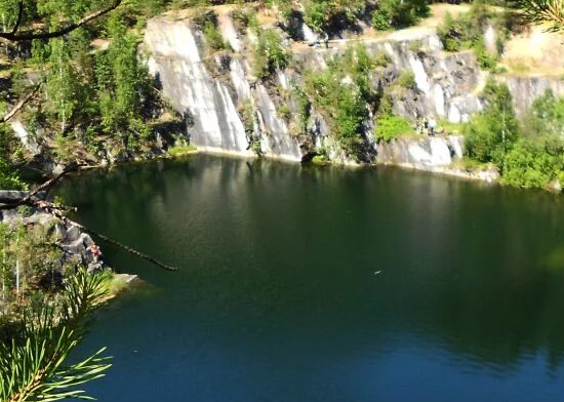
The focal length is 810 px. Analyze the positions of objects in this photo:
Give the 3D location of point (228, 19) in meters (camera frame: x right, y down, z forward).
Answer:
(-2.85, -9.42, 44.28)

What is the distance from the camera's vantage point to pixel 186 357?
63.8 ft

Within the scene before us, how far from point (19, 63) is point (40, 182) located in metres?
41.5

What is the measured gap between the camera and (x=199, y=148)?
4409cm

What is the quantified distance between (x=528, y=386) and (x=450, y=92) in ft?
79.2

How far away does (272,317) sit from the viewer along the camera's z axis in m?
21.7

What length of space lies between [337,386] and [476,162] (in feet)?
72.6

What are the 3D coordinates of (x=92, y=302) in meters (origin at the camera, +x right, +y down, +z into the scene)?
(-0.35, 0.19, 1.48)

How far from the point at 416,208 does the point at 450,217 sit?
1713 millimetres

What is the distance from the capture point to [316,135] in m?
42.2

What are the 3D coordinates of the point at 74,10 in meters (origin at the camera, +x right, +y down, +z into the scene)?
(-10.50, -9.47, 42.37)

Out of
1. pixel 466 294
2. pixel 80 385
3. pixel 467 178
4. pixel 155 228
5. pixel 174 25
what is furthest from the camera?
pixel 174 25

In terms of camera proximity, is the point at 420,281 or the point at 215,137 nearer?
the point at 420,281

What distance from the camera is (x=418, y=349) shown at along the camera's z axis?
20293mm

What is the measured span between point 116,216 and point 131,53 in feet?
45.7

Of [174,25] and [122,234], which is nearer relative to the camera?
[122,234]

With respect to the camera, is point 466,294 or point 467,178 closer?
point 466,294

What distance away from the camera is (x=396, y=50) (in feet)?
138

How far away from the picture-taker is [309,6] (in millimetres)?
44775

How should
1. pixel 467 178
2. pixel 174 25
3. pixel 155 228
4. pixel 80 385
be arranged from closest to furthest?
pixel 80 385 → pixel 155 228 → pixel 467 178 → pixel 174 25

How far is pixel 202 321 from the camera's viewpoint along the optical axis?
21.4 metres

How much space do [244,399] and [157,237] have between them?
447 inches

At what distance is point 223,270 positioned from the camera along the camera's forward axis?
82.2 ft
